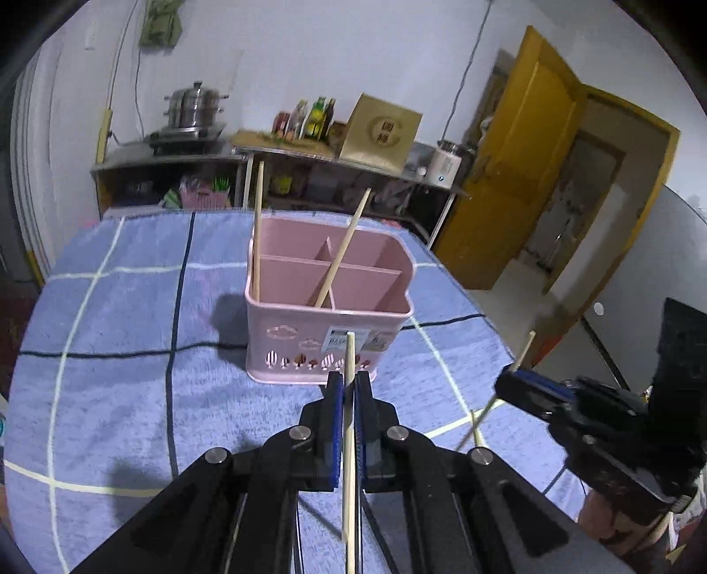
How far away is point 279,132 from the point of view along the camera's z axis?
1.098 meters

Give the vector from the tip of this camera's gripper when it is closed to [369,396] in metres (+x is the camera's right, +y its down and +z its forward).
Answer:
(0.008, -0.001, -0.030)

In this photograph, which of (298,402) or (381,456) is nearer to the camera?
(381,456)

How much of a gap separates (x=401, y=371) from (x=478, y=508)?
27.9 centimetres

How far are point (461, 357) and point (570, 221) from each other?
13.721 ft

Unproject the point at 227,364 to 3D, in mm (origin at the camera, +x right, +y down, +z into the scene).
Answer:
(-132, 60, 266)

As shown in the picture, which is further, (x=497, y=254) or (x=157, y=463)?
(x=497, y=254)

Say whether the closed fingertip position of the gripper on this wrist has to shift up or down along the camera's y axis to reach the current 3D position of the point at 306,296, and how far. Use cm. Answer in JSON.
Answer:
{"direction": "up", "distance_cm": 4.7}

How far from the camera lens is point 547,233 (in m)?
2.995

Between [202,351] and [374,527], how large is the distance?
0.818ft

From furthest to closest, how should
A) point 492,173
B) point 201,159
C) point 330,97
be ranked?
point 492,173 > point 330,97 > point 201,159

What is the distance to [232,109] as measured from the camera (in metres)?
1.044

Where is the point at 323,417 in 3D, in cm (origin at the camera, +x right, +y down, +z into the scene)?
(-0.9, 3.7, 8.8)

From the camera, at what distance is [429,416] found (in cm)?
29.0

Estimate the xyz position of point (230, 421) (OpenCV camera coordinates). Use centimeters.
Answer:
(-11.3, 10.7, 22.4)

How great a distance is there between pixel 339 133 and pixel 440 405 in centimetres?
141.7

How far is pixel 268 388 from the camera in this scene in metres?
0.263

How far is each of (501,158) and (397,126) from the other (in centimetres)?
73.0

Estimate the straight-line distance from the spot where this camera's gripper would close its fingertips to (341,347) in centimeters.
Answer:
12.4

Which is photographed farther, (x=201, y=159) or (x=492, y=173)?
(x=492, y=173)

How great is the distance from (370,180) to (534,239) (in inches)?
113.54

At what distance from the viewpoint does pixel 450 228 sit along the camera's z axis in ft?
4.865

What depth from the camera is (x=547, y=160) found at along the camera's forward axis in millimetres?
1270

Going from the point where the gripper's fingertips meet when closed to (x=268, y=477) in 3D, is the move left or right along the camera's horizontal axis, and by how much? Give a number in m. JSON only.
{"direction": "left", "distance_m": 0.022}

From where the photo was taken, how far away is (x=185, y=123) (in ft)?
2.611

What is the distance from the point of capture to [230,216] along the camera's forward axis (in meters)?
0.465

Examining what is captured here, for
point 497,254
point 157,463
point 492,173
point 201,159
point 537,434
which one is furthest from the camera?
point 497,254
